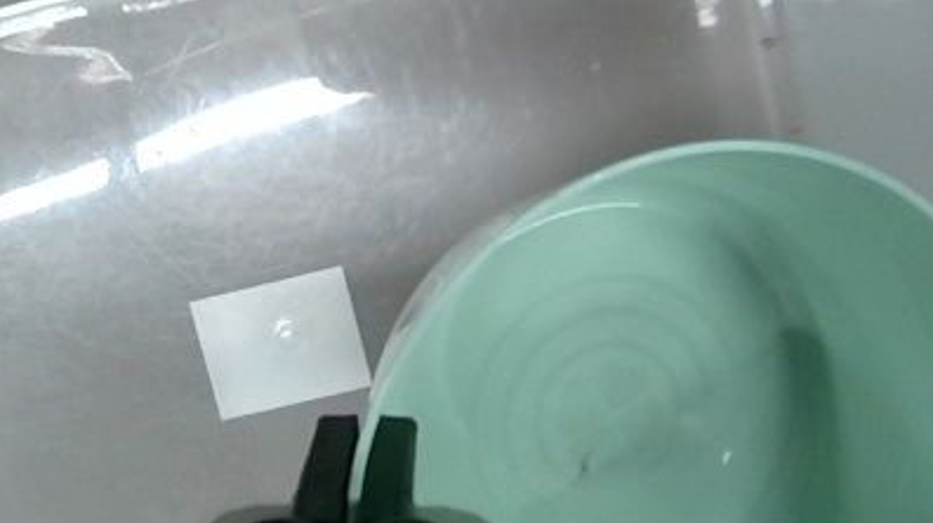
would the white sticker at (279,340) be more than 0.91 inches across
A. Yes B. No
A
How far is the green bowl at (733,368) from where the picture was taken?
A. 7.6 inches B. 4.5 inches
A
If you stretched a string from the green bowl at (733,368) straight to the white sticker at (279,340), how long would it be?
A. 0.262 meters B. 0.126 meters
B
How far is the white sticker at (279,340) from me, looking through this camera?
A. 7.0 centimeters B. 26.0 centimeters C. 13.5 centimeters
B
